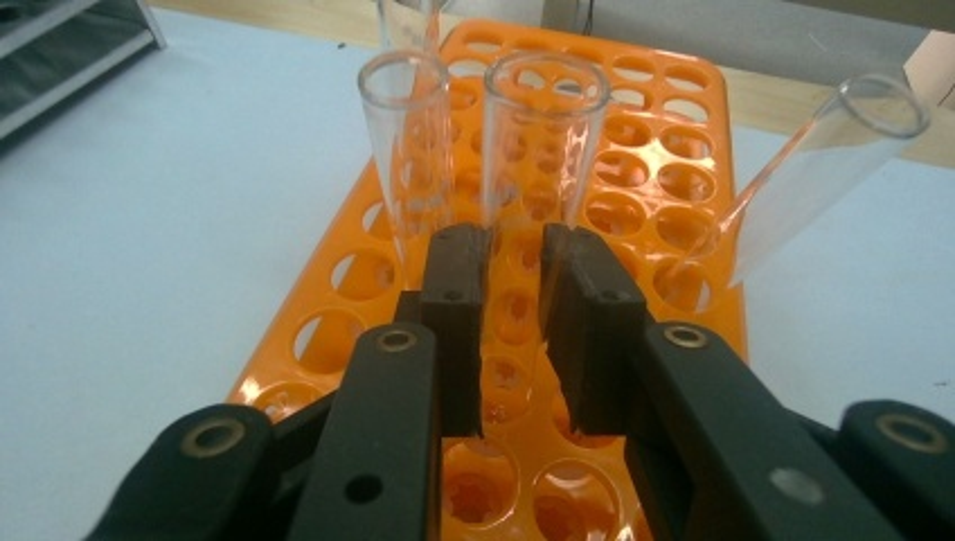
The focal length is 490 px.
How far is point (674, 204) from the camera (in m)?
0.16
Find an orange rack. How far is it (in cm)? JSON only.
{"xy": [534, 479], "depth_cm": 10.8}
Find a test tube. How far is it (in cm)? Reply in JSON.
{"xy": [872, 118], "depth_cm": 8.2}
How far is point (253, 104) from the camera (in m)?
0.26
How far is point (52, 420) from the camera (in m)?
0.16
